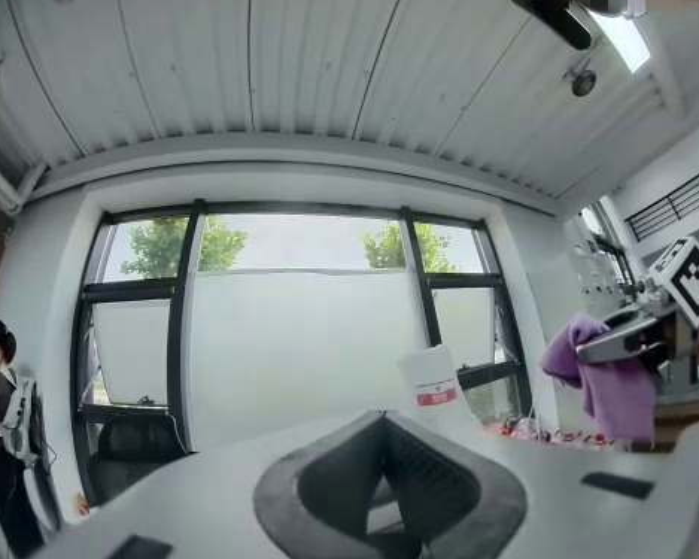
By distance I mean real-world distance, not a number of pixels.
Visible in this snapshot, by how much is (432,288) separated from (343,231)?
0.853 metres

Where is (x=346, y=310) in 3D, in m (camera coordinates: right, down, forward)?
(-0.023, 0.218, 1.549)

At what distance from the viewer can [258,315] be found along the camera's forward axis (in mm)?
1436

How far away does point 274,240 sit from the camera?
5.524 feet

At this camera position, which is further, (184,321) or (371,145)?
(371,145)

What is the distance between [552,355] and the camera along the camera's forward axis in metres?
0.202

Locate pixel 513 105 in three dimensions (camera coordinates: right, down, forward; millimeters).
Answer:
(1193, -1373, 1214)

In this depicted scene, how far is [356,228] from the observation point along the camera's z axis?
185.7 centimetres

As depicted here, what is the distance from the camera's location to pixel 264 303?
147.3 centimetres

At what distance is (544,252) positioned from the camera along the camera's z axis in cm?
177.5

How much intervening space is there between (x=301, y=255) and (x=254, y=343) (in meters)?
0.707

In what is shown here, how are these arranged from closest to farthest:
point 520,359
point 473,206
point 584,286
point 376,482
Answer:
point 376,482 < point 584,286 < point 520,359 < point 473,206

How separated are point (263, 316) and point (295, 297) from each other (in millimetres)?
253

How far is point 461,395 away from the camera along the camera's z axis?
86.8cm

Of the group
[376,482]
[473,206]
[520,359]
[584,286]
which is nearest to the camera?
[376,482]

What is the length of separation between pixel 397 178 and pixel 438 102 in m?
0.646

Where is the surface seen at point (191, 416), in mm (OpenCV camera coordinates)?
(-995, 814, 1106)

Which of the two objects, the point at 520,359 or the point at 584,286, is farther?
the point at 520,359

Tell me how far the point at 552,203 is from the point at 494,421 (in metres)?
2.614

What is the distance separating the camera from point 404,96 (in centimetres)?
127.7

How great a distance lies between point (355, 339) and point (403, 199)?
3.969 feet

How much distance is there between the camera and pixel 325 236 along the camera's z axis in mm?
1774

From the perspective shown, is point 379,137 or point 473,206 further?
point 473,206
